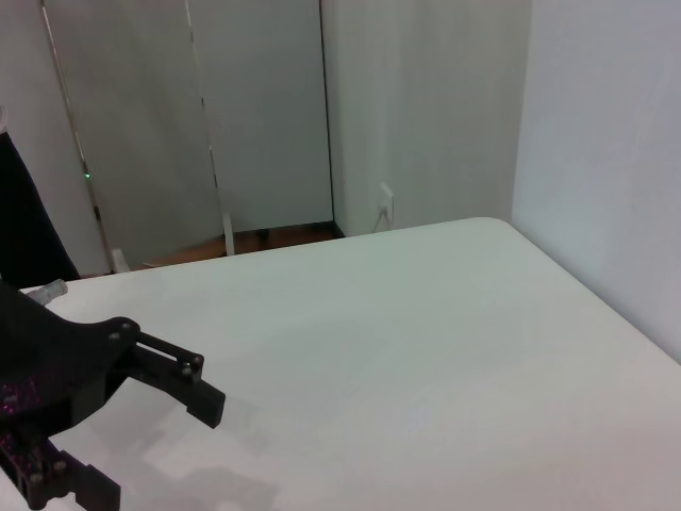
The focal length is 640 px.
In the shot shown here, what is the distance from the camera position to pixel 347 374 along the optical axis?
1.697ft

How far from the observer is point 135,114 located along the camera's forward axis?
5.850 ft

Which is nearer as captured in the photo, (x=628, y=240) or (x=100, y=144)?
(x=628, y=240)

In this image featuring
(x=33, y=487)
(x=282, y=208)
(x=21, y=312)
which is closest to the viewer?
(x=33, y=487)

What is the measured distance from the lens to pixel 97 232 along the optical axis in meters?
1.921

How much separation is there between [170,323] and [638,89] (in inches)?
17.30

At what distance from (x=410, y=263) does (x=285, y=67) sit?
124.8 cm

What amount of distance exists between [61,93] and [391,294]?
1437 mm

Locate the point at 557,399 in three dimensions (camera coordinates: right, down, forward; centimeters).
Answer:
(15.7, 10.7, 48.6)

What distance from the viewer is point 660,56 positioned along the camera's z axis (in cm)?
48.1

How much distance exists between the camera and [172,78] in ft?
5.776

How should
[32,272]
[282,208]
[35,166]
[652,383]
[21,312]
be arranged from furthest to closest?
1. [282,208]
2. [35,166]
3. [32,272]
4. [652,383]
5. [21,312]

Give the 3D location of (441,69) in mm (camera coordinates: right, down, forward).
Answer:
(148, -297, 1026)

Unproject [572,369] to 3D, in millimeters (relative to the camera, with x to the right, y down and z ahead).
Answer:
(179, 90, 515)

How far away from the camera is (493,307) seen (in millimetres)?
598

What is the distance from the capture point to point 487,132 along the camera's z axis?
912 mm

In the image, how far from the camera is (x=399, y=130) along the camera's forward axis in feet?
4.170

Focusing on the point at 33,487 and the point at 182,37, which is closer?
the point at 33,487

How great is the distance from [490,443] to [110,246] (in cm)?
171.9

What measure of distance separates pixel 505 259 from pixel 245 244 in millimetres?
1477

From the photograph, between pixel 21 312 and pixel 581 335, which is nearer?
pixel 21 312

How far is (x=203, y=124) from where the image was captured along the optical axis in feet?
6.011

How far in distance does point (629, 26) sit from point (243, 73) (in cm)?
141.0
